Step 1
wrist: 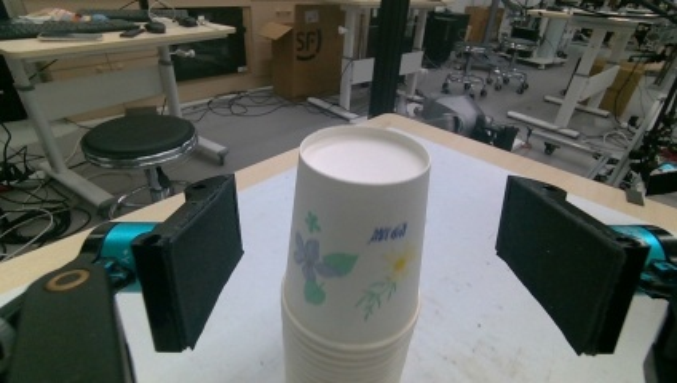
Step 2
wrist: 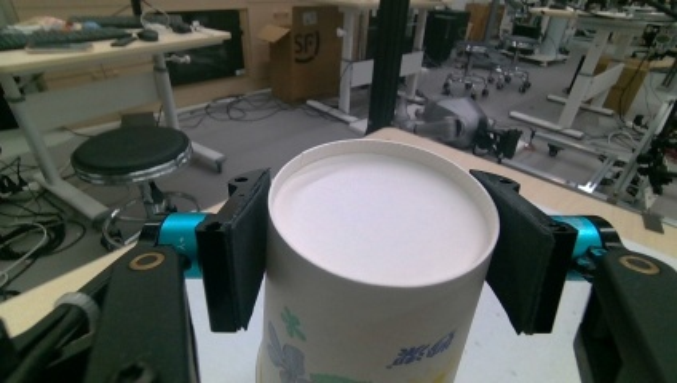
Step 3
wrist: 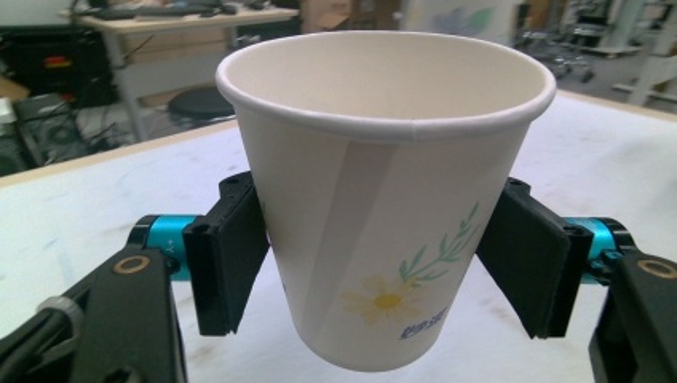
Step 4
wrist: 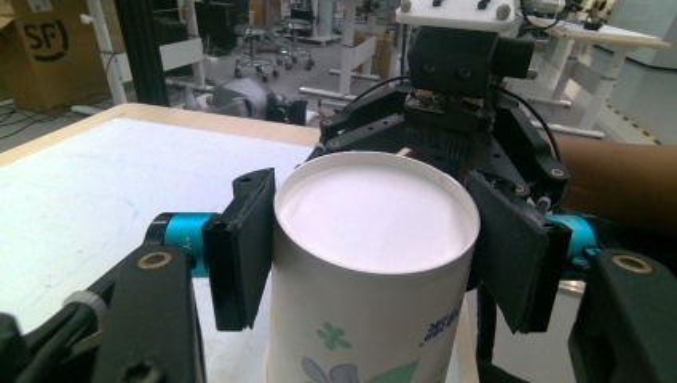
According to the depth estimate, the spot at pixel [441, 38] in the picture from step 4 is 16.9 centimeters from the camera.
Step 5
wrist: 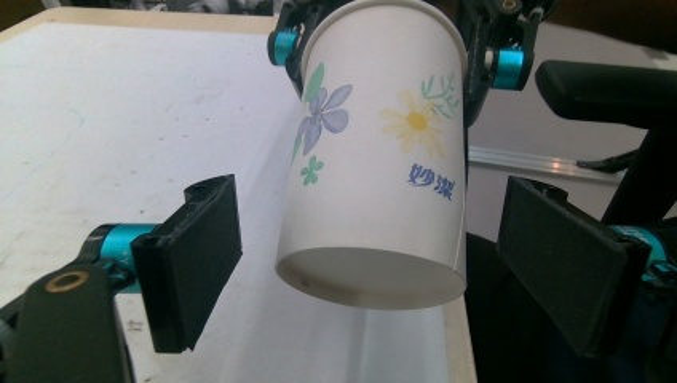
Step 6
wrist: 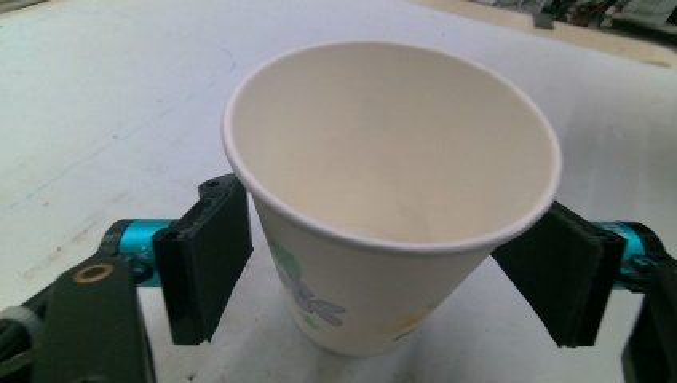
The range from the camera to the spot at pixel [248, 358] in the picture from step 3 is 17.4 centimeters.
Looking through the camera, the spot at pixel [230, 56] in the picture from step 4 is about 368.8 centimeters away.
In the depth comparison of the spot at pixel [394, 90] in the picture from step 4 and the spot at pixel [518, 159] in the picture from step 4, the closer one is the spot at pixel [518, 159] in the picture from step 4.
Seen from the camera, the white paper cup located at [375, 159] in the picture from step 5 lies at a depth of 7.8 centimeters.
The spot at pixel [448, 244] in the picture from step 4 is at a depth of 8.5 centimeters.
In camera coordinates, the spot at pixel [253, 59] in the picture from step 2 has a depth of 267.5 centimeters.
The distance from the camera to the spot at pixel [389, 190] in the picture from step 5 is 7.5 centimeters.
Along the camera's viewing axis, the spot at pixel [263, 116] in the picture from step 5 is 31.8 centimeters out.
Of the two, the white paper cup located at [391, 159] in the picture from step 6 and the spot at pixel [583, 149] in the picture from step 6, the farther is the spot at pixel [583, 149] in the picture from step 6.
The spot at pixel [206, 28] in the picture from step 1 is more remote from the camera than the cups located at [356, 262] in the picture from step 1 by 131.4 centimeters.
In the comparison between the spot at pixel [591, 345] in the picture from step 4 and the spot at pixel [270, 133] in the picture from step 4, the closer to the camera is the spot at pixel [591, 345] in the picture from step 4.
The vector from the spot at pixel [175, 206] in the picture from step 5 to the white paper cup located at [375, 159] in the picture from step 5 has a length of 20.4 centimeters.
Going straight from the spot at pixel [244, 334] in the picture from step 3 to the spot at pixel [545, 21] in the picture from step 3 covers 504.4 centimeters.
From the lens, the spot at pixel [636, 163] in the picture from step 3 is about 35.7 centimeters away.
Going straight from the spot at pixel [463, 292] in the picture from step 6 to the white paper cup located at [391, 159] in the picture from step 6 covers 6.9 centimeters.
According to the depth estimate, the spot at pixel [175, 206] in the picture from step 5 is 24.0 centimeters from the camera.
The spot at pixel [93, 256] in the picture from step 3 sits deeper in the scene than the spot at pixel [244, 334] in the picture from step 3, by 4.8 centimeters.
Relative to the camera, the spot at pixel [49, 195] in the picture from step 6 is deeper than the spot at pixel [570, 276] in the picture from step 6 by 8.8 centimeters.
